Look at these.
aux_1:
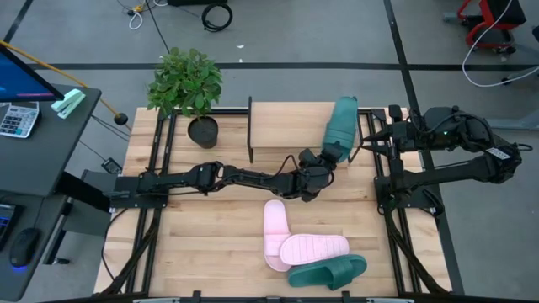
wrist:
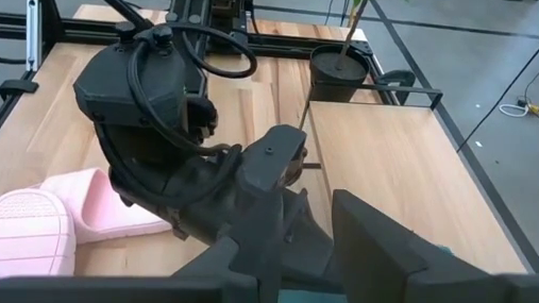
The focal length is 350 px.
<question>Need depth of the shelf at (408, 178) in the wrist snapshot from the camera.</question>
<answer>42.2 centimeters</answer>
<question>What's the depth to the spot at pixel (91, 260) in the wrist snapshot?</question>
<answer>45.1 centimeters</answer>
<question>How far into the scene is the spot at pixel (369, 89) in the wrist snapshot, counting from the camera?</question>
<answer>74.6 centimeters</answer>
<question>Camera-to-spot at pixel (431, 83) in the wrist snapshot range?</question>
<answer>229.6 centimeters</answer>
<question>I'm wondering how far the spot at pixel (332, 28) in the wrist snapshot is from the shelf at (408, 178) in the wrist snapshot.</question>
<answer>63.5 centimeters</answer>
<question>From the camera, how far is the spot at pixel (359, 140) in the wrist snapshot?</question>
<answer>45.7 centimeters</answer>
